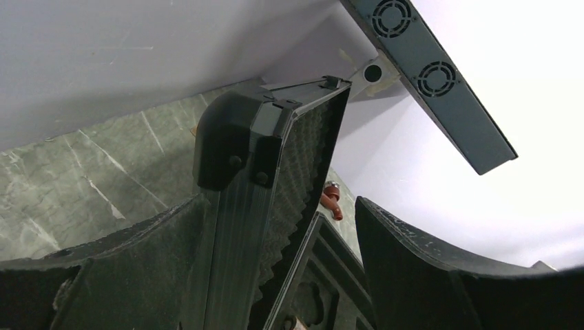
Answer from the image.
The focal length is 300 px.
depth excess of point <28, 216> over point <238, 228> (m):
0.068
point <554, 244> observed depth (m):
0.819
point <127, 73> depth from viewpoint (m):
0.282
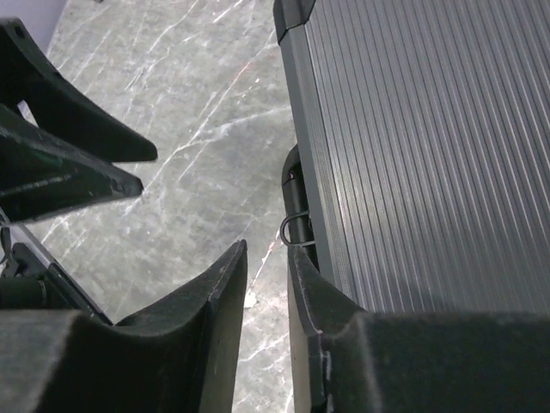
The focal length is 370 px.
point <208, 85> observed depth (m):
0.413
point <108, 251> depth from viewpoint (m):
0.461
